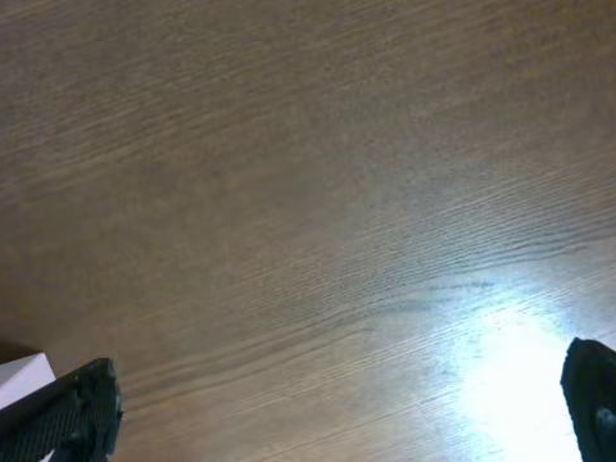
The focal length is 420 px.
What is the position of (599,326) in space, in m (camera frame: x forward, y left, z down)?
(0.318, -0.229, 0.075)

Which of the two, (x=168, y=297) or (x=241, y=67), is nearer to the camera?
(x=241, y=67)

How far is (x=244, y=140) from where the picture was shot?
10.93 inches

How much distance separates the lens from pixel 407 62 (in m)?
0.274

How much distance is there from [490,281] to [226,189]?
204 millimetres

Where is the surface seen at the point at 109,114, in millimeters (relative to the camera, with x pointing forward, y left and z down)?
(270, 127, -75)

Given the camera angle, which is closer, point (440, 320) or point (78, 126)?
point (78, 126)

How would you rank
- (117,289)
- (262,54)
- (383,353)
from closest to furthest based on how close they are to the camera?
(262,54)
(117,289)
(383,353)

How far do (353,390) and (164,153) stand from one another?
0.720ft

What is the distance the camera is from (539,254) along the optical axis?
30.4 cm

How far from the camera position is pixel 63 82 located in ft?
0.869

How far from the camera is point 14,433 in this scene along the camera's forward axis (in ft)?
0.211

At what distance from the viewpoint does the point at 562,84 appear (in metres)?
0.282

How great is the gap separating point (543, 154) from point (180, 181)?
25.4 cm

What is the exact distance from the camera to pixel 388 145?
283 mm

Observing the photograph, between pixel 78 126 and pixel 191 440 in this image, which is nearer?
pixel 78 126

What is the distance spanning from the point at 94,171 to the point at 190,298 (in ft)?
0.348

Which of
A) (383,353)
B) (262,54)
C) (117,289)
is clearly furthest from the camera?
(383,353)

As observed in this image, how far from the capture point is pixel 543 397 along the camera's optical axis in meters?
0.327

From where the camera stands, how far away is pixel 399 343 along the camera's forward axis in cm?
31.1

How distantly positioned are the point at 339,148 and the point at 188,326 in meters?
0.165

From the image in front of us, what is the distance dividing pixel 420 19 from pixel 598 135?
15.3cm

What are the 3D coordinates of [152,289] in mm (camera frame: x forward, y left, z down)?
(293, 108, 41)
